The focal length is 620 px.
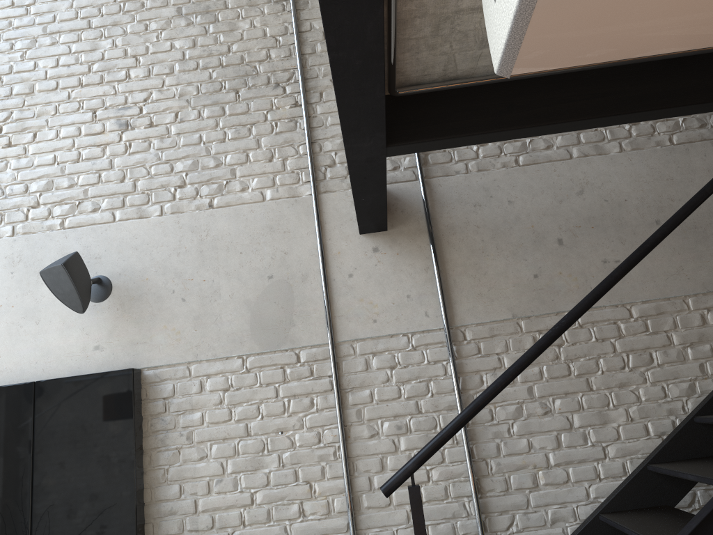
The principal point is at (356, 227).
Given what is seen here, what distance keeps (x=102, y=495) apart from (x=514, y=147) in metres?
2.63

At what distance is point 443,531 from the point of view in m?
2.77

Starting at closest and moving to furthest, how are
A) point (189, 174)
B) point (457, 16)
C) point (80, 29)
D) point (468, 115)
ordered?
point (457, 16)
point (468, 115)
point (189, 174)
point (80, 29)

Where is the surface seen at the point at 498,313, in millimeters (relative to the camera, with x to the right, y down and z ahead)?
(701, 425, 3034)

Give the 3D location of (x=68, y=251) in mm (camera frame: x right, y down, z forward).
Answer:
(-1516, 128, 3245)

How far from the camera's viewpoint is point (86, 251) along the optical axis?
3.24 m

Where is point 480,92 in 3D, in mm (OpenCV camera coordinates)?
(452, -492, 2243)

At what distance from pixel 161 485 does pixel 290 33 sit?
8.15 feet

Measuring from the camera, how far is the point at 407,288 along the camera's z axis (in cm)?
309

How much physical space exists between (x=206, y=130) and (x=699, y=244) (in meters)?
2.64

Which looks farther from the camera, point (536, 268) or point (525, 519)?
point (536, 268)

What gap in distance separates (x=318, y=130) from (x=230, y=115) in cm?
51

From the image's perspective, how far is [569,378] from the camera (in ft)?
9.64

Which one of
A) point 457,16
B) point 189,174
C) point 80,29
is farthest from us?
point 80,29

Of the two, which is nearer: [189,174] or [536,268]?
[536,268]

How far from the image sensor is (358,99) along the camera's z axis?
1819 millimetres

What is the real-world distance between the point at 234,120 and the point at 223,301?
1.01 m

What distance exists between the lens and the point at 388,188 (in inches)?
128

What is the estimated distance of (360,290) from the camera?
3.10m

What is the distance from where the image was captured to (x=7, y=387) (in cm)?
297

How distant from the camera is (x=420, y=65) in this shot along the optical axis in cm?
211

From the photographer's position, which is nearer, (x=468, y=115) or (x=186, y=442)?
(x=468, y=115)

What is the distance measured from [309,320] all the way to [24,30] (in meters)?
2.46
